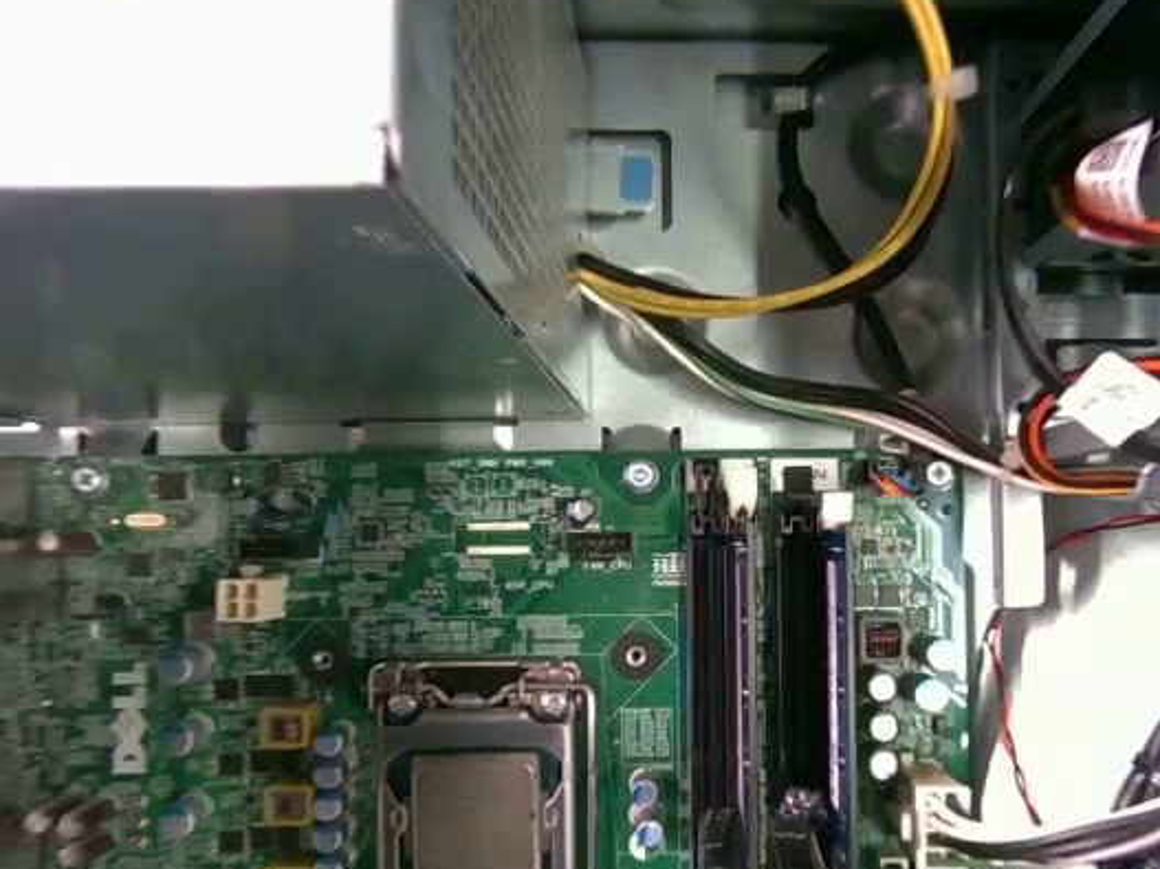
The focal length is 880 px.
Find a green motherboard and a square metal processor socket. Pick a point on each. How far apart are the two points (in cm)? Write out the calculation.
Green motherboard: pixel (340, 711), depth: about 20.7 cm
Square metal processor socket: pixel (476, 804), depth: about 20.3 cm
Gap across the image: about 4.0 cm
Depth gap = 20.7 - 20.3 = 0.4 cm
Distance = sqrt(gap across the image^2 + depth gap^2) = sqrt(4.0^2 + 0.4^2) = 4.0 cm
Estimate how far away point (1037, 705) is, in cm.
22.6
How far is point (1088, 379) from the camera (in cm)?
14.1
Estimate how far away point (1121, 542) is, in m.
0.23
